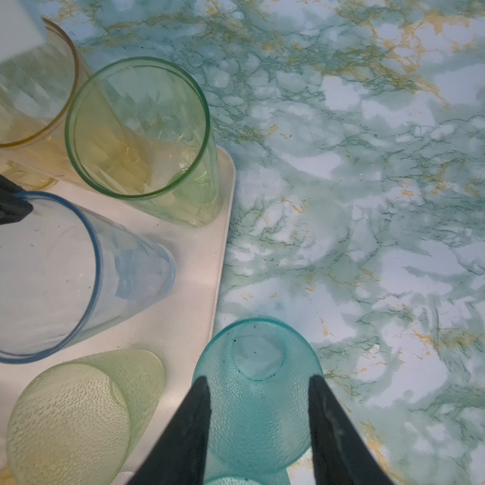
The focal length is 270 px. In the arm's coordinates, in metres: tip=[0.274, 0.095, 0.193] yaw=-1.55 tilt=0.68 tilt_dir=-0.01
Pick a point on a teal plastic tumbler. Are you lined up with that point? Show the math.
Teal plastic tumbler: pixel (259, 447)
Where the gripper would land, going straight down: (246, 333)
Error right in the picture ≈ 0.007 m
Error up in the picture ≈ -0.048 m
Picture right, in the arm's axes = (cos(yaw), sin(yaw)) = (cos(-1.55), sin(-1.55)) = (0.021, -1.000)
Picture up, in the arm's axes = (-sin(yaw), cos(yaw)) = (1.000, 0.021)
Move = error right · picture right + error up · picture up = 0.007 · (0.021, -1.000) + (-0.048) · (1.000, 0.021) = (-0.048, -0.008) m
New position = tip + move = (0.274, 0.095) + (-0.048, -0.008) = (0.226, 0.087) m
Distance to move = √((-0.048)² + (-0.008)²) = 0.049 m
Lined up (within 0.02 m)? 0.049 ≥ 0.02, so no
